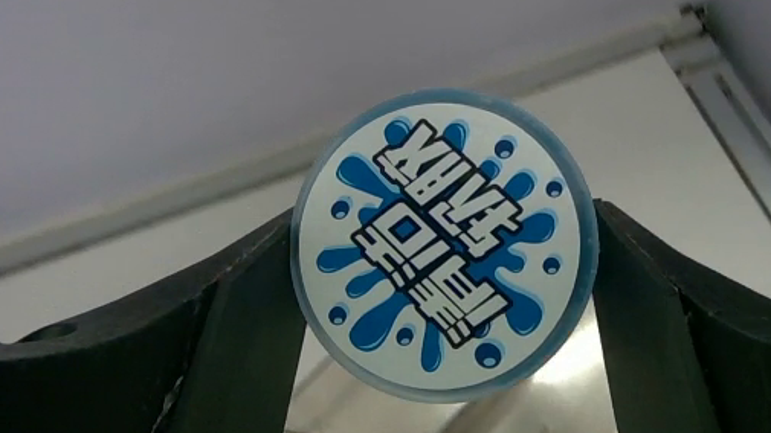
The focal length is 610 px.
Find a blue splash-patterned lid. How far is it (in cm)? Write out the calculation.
Location: (445, 258)
Edges: (445, 90), (445, 401)
Span in the image = 401 − 90 = 311 px
Real span ≈ 6.1 cm
Depth = focal length × real span ÷ span in the image = 610 × 6.1 ÷ 311 = 12.0 cm
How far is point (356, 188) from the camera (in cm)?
12.4
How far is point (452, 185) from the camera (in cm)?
12.1
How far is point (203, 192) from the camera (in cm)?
48.8
